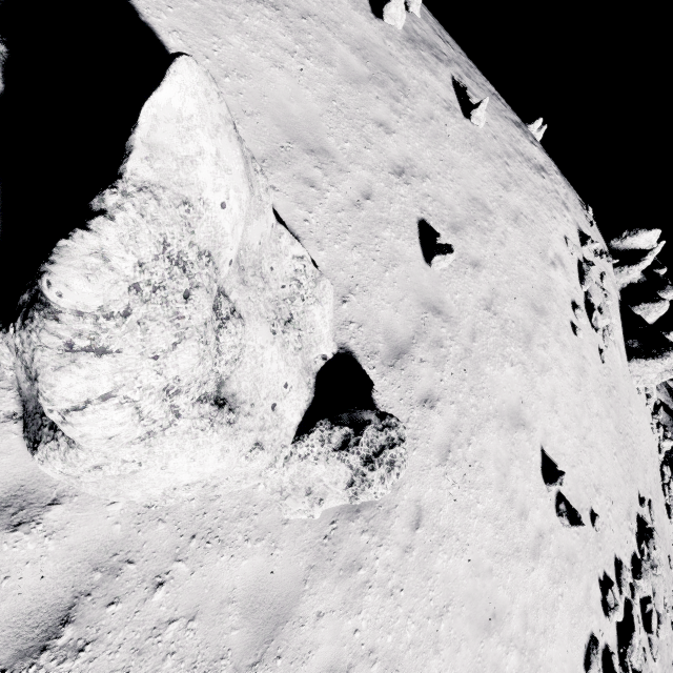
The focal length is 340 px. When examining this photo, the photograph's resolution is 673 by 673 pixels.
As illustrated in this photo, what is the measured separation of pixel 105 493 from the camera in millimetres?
3244

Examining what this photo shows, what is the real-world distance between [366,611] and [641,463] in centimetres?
2008

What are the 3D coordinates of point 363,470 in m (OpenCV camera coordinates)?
(0.35, 1.77, 4.45)

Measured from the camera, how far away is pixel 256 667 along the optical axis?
3.72 m

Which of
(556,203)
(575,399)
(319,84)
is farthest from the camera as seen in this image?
(556,203)

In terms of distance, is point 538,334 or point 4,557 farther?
point 538,334

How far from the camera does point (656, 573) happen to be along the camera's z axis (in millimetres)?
13539

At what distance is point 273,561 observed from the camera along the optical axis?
4.12 m

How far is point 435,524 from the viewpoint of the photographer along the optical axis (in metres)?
5.96

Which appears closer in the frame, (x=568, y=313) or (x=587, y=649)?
(x=587, y=649)

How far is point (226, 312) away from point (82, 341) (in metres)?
1.23

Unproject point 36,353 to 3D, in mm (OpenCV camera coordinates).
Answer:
(-1770, 102, 1984)

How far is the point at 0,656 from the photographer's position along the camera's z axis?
105 inches

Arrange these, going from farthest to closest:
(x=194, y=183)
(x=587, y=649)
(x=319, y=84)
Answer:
(x=587, y=649), (x=319, y=84), (x=194, y=183)

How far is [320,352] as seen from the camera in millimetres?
4992

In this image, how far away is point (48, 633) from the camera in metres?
2.85

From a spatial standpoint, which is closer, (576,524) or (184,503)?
(184,503)

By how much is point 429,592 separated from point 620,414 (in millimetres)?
15600

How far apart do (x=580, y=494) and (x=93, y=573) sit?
1250 centimetres

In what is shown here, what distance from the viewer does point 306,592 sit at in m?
4.28

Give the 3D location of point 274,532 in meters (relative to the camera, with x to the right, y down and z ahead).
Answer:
(-0.77, 2.45, 4.21)

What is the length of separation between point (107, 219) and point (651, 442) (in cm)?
3005

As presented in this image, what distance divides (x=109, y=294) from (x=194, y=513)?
283cm
